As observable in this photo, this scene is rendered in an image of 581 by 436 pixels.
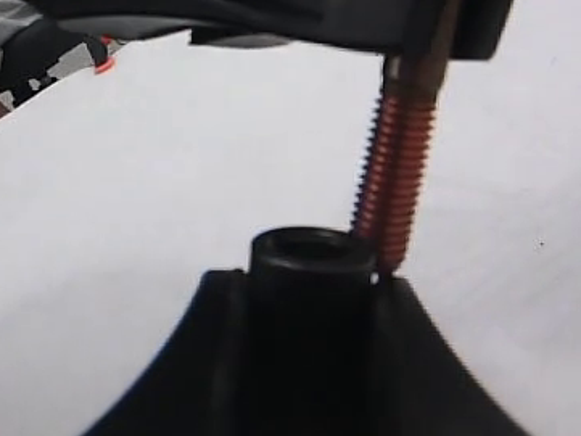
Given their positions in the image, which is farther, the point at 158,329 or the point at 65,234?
the point at 65,234

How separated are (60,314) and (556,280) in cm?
26.4

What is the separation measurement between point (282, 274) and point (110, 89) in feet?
1.722

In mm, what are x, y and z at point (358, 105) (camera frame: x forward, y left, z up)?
(453, -39, 65)

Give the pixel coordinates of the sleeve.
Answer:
(303, 369)

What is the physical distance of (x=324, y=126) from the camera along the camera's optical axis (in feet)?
1.486

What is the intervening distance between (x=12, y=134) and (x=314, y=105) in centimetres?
27.6

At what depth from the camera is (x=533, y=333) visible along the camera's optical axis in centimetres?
30.8

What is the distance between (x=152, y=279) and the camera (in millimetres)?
429

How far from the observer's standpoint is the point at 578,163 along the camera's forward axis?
0.354 m

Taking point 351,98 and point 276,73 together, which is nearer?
point 351,98

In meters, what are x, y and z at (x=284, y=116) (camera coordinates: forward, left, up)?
(0.476, 0.004, 0.062)

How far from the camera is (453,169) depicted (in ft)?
1.262

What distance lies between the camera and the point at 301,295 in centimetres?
10.4

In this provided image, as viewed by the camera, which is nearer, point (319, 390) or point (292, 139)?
point (319, 390)

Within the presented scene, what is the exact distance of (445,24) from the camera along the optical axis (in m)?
0.108

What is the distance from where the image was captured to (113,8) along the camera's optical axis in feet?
0.411
